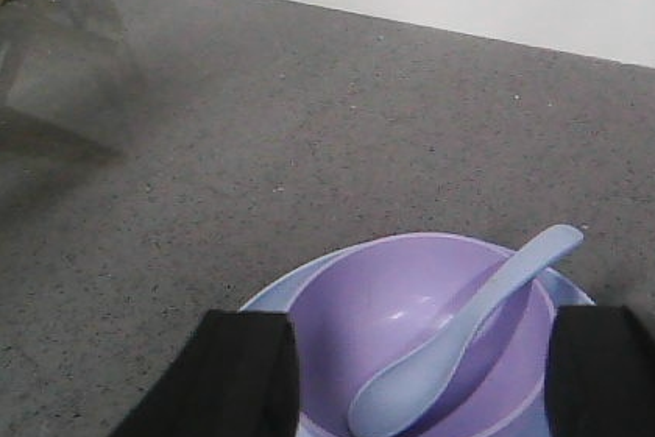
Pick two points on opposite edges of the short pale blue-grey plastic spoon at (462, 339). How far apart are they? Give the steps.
True size ≈ 14.9 cm
Opposite edges: (353, 434), (583, 235)
Size in pixels = √((583 − 353)² + (434 − 235)²) = 304 px
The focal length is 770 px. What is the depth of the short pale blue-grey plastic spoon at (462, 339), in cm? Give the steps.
Depth = focal length × true size ÷ size in pixels = 770 × 14.9 ÷ 304 = 37.7 cm
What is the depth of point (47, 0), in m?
0.93
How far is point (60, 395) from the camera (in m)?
0.43
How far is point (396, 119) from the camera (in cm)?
63.1
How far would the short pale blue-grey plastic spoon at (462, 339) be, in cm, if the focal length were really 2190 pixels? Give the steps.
Depth = focal length × true size ÷ size in pixels = 2190 × 14.9 ÷ 304 = 107.3 cm
